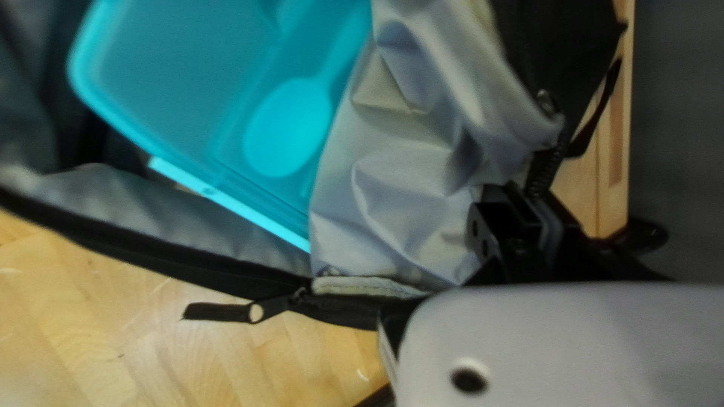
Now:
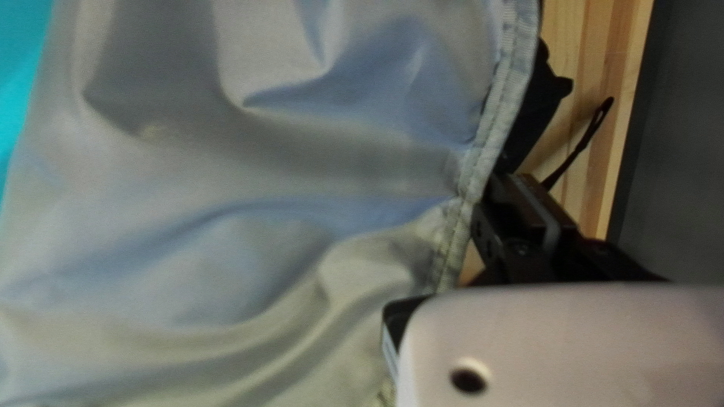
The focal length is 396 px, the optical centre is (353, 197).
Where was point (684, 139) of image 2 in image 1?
[664, 101]
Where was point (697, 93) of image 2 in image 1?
[666, 64]
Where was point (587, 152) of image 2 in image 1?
[610, 105]
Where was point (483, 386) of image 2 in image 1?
on the gripper
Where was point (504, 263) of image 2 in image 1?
on the gripper
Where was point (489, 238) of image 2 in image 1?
on the gripper
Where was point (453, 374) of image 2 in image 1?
on the gripper
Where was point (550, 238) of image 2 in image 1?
on the gripper
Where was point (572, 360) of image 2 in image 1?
on the gripper
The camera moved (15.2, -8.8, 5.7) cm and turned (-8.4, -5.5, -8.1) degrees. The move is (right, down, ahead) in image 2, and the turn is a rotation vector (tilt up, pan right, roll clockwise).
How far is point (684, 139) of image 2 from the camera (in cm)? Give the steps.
Match in image 1: (664, 101)
Lens distortion: small
Corrected for the turn = (664, 101) rotated by (8.4, 5.5, 8.1) degrees = (763, 80)
Parallax in x = 763 - 684 = 79 px
Pixels from centre = 763 - 353 = 410 px
Depth = (focal length * move right - pixels from centre * move ahead) / parallax = (396 * 15.2 - 410 * 5.7) / 79 = (6019.2 - 2337) / 79 = 3682.2 / 79 = 46.6 cm
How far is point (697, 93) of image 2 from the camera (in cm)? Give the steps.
Match in image 1: (666, 64)
Lens distortion: small
Corrected for the turn = (666, 64) rotated by (8.4, 5.5, 8.1) degrees = (778, 37)
Parallax in x = 778 - 697 = 81 px
Pixels from centre = 778 - 353 = 425 px
Depth = (focal length * move right - pixels from centre * move ahead) / parallax = (396 * 15.2 - 425 * 5.7) / 81 = (6019.2 - 2422.5) / 81 = 3596.7 / 81 = 44.4 cm
